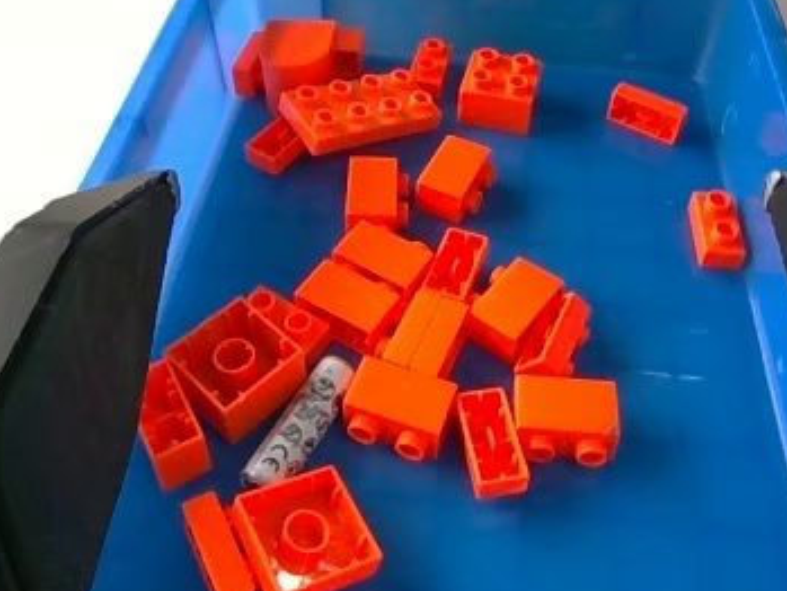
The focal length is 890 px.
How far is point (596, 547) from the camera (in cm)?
22.9
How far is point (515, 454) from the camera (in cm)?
23.4
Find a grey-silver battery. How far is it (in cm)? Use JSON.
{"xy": [289, 447], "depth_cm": 23.6}
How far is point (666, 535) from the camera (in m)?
0.232
